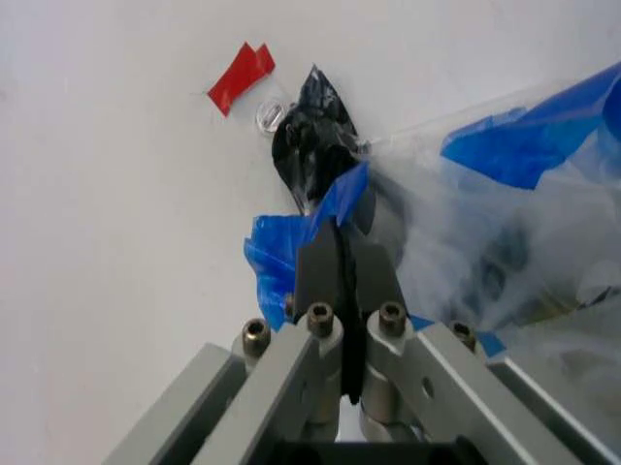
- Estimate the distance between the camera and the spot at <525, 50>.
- Roughly 9.7 in.
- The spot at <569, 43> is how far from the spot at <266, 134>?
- Estimated: 9.7 in.
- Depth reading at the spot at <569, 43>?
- Roughly 9.6 in.
